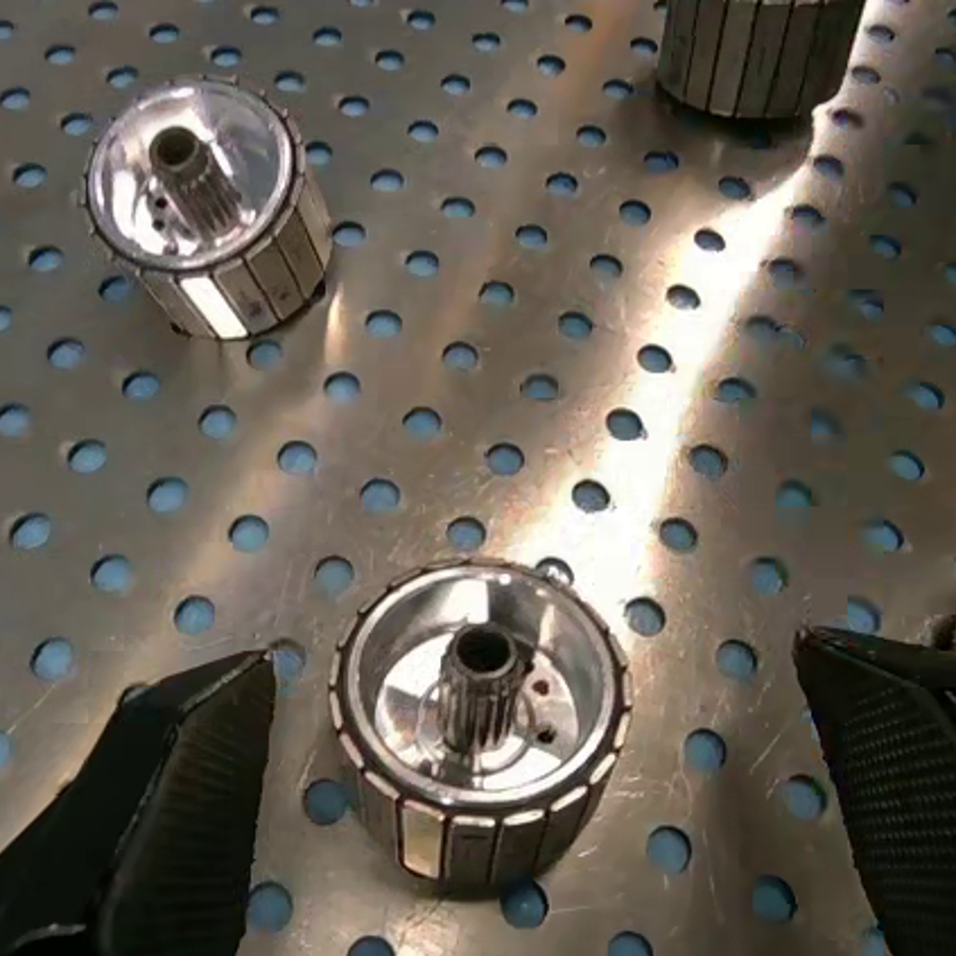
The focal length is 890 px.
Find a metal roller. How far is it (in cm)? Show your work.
Position in the image: (737, 57)
Edges: (661, 58), (846, 58)
Size in pixels = 846 - 661 = 185 px
True size ≈ 3.5 cm
Distance = focal length × true size / size in pixels = 890 × 3.5 / 185 = 16.8 cm
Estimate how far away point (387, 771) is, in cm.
10.1
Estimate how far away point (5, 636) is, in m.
0.125
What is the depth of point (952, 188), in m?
0.171
